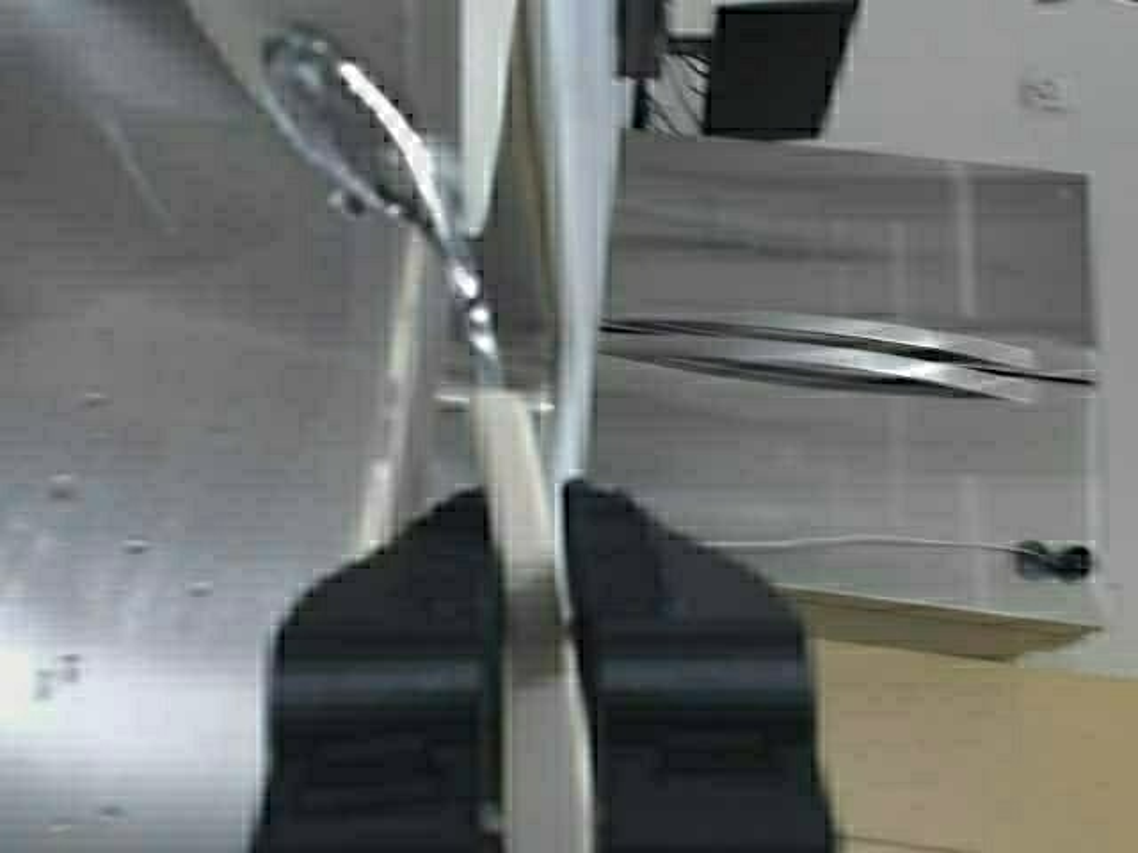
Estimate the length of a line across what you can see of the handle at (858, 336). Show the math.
Physical size ≈ 61.8 cm
Opposite edges: (640, 316), (1031, 352)
Size in the image = √((1031 - 640)² + (352 - 316)²) = 393 px
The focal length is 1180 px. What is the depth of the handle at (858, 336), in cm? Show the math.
Depth = focal length · physical size / size in the image = 1180 · 61.8 / 393 = 185.6 cm
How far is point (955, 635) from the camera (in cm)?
189.7
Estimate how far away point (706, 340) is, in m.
1.888
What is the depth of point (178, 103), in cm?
32.1
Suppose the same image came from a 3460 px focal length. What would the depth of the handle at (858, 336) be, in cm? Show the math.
Depth = focal length · physical size / size in the image = 3460 · 61.8 / 393 = 544.1 cm
